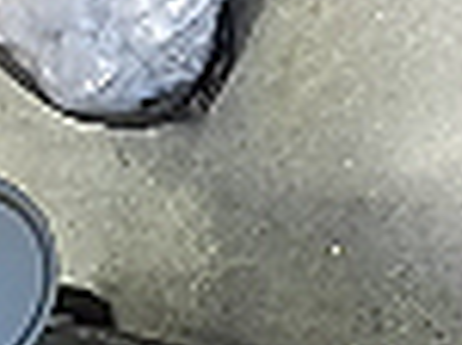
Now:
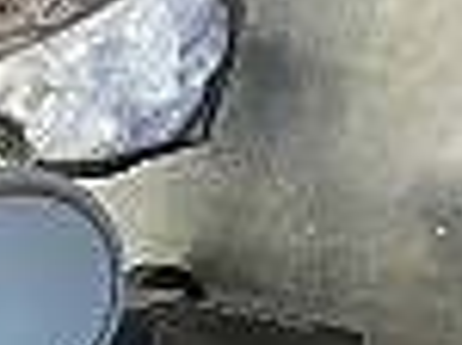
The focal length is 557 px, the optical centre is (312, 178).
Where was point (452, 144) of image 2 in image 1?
[347, 158]
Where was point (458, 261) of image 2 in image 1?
[354, 283]
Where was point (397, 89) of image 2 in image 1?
[293, 100]
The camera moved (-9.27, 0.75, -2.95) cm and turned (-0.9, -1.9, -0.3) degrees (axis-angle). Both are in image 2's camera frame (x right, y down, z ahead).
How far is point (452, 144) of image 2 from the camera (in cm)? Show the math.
In image 1: (347, 158)
Lens distortion: small
With the camera's turn undone = (347, 158) rotated by (0.9, 1.9, 0.3) degrees = (366, 149)
Parallax in x = 366 − 452 = -86 px
Pixels from centre = 366 − 312 = 54 px
Depth = (focal length × move right − pixels from centre × move ahead) ÷ parallax = (557 × (-9.27) − 54 × (-2.95)) ÷ (-86) = (-5163.39 − (-159.3)) ÷ (-86) = -5004.09 ÷ (-86) = 58.2 cm
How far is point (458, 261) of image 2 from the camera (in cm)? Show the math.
In image 1: (354, 283)
Lens distortion: small
With the camera's turn undone = (354, 283) rotated by (0.9, 1.9, 0.3) degrees = (372, 275)
Parallax in x = 372 − 458 = -86 px
Pixels from centre = 372 − 312 = 60 px
Depth = (focal length × move right − pixels from centre × move ahead) ÷ parallax = (557 × (-9.27) − 60 × (-2.95)) ÷ (-86) = (-5163.39 − (-177)) ÷ (-86) = -4986.39 ÷ (-86) = 58.0 cm
